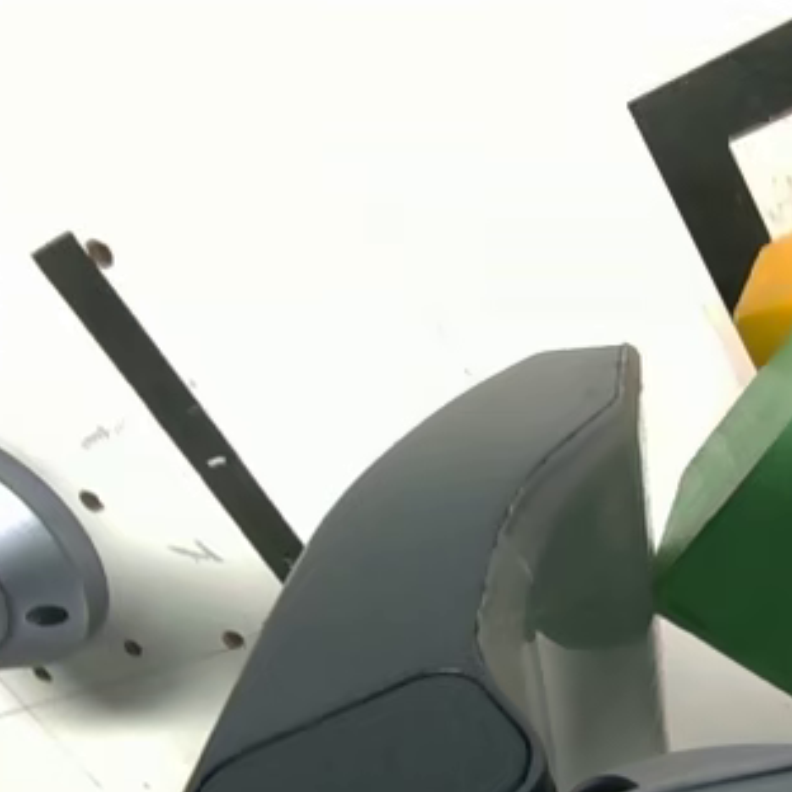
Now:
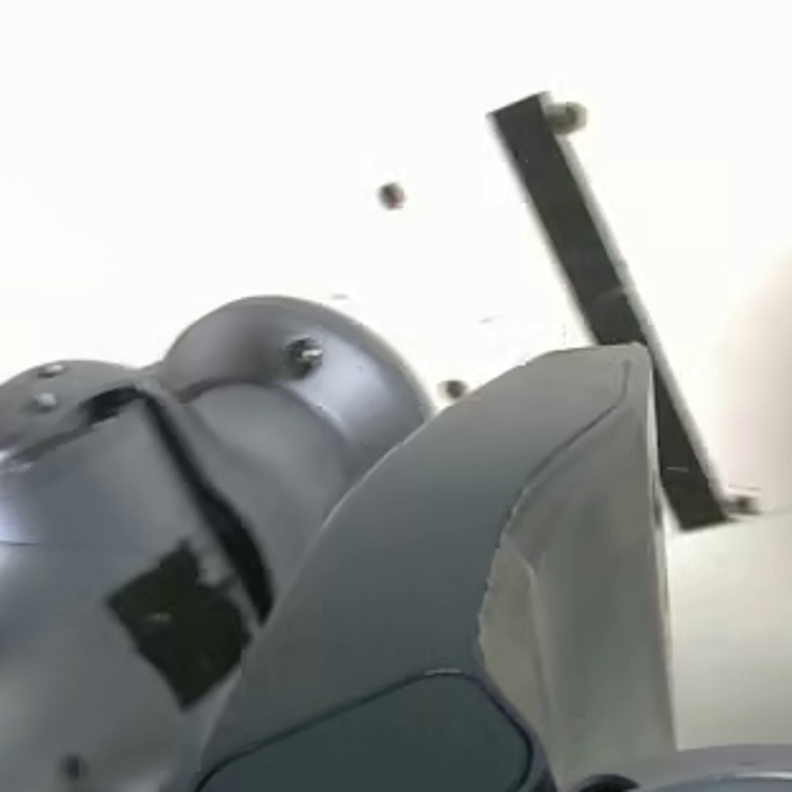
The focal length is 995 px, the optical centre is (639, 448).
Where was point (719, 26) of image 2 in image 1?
[196, 163]
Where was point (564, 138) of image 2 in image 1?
[104, 272]
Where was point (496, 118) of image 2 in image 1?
[40, 257]
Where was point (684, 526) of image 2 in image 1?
hidden
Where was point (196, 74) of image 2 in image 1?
out of view
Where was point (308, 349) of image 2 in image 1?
out of view
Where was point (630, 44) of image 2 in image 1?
[128, 184]
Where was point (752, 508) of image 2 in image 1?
hidden
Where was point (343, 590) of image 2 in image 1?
on the gripper
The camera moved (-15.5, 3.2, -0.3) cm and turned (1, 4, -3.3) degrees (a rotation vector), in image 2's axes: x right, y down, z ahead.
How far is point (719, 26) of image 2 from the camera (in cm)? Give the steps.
Same point in image 1: (196, 163)
Lens distortion: small
Without the rotation = (196, 163) rotated by (-1, -4, 3.3) degrees = (130, 145)
Disparity in x = 130 - 719 = -589 px
Pixels from centre = 130 - 639 = -509 px
Depth = (focal length * move right - pixels from centre * move ahead) / disparity = (995 * (-15.5) - (-509) * (-0.3)) / (-589) = (-15422.5 - 152.7) / (-589) = -15575.2 / (-589) = 26.4 cm
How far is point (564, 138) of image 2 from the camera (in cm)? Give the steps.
Same point in image 1: (104, 272)
Lens distortion: small
Without the rotation = (104, 272) rotated by (-1, -4, 3.3) degrees = (24, 249)
Disparity in x = 24 - 564 = -540 px
Pixels from centre = 24 - 639 = -615 px
Depth = (focal length * move right - pixels from centre * move ahead) / disparity = (995 * (-15.5) - (-615) * (-0.3)) / (-540) = (-15422.5 - 184.5) / (-540) = -15607 / (-540) = 28.9 cm
